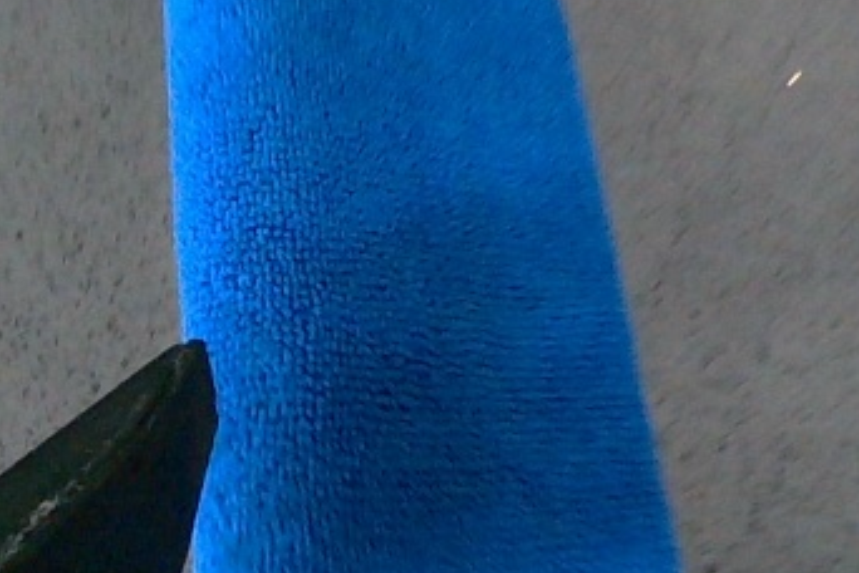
jaws-to-bright blue towel @ (438, 551) translation:
0.9 inches left / 2.6 inches down / 1.3 inches forward.
